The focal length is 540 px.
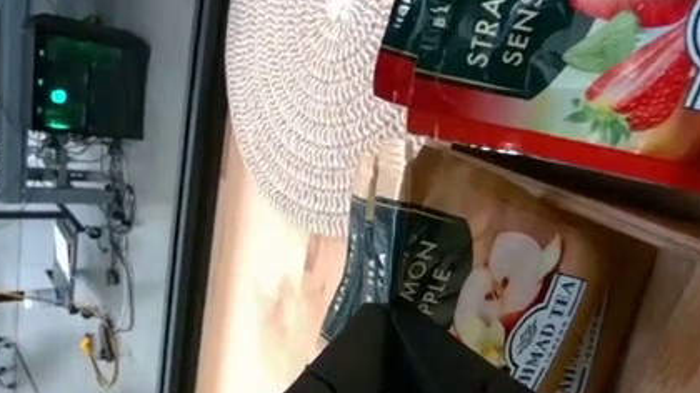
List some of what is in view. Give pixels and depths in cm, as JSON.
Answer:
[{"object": "beige apple sachet", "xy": [512, 322], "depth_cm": 11.6}]

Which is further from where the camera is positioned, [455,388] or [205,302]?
[205,302]

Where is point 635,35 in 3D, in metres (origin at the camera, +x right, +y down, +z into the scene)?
(0.054, -0.030, 0.104)

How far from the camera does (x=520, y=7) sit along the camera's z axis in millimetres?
106

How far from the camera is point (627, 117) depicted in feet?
0.35

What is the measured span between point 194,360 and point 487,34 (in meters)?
0.31

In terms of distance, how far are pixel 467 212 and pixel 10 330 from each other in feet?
11.67

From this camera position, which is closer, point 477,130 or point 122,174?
point 477,130

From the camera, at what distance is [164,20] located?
2.03m

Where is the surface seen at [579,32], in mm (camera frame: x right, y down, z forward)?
(43, -31, 105)

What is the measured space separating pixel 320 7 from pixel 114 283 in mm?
2271

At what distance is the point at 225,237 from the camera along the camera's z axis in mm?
327

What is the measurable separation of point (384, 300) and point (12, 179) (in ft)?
7.30

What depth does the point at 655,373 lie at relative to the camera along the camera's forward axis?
10.4 cm

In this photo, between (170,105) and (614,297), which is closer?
(614,297)

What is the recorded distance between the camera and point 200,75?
0.31 metres

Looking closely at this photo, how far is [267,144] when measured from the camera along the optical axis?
0.28m

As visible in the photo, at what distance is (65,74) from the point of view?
1.87 metres
